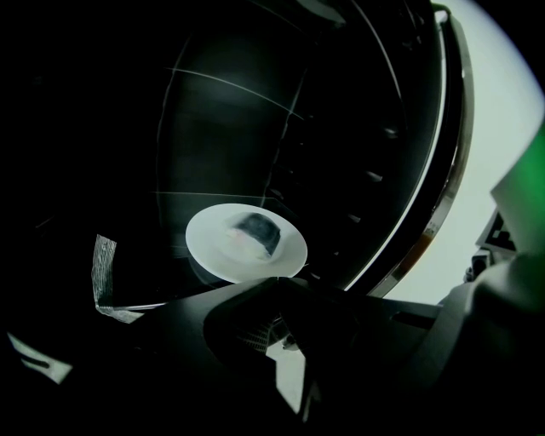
- Which object lies further away from the lens, point <240, 162> or point <341, 281>?
a: point <341, 281>
b: point <240, 162>
- b
- Need depth of the open fridge at <358, 111> from the camera.
a: 2.6 inches
b: 4.0 inches
c: 1.7 inches
d: 6.0 inches
- d
- depth from camera for point <249, 119>
a: 9.2 inches
b: 17.9 inches
- a
